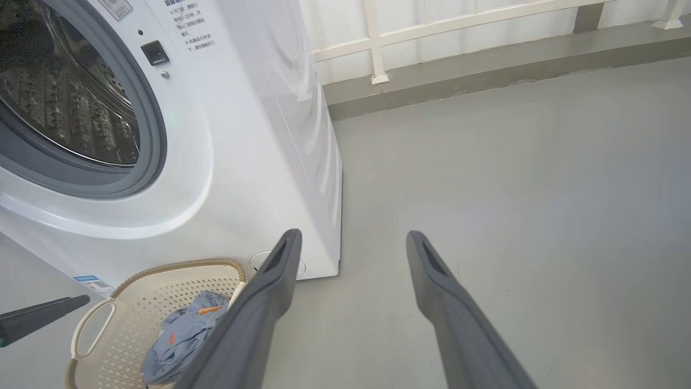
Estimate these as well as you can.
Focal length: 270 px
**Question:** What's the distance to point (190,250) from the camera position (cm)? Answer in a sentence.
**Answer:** The camera is separated from point (190,250) by 46.4 cm.

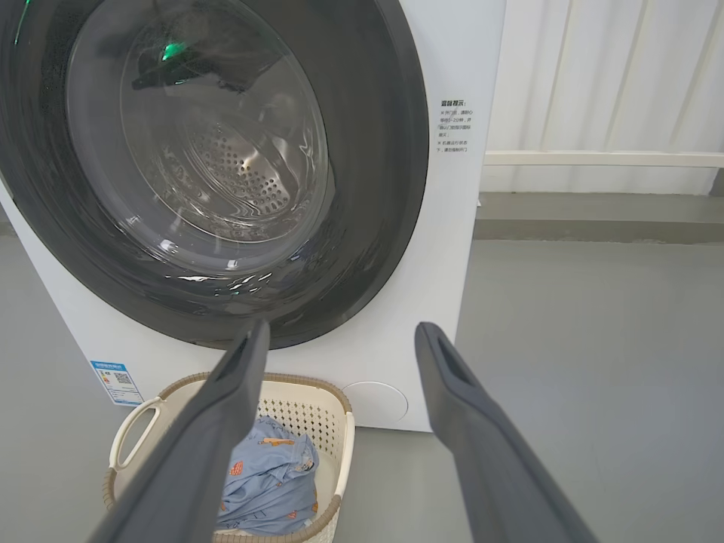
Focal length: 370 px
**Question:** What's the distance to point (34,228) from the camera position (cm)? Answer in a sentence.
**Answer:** The camera is separated from point (34,228) by 39.1 cm.

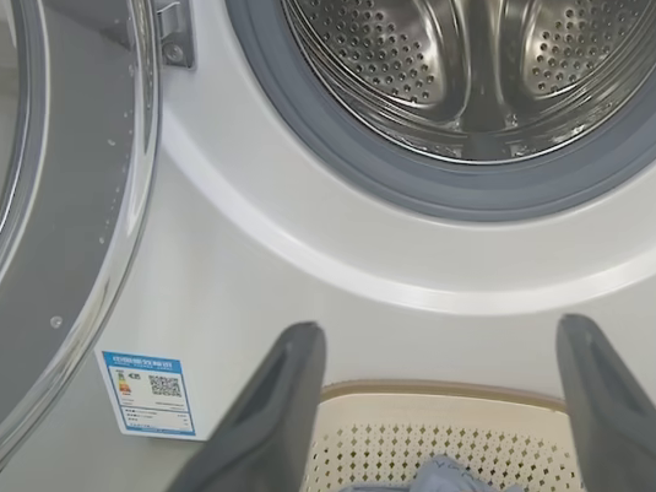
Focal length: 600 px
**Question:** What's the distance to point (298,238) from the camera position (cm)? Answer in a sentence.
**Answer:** The camera is separated from point (298,238) by 46.0 cm.

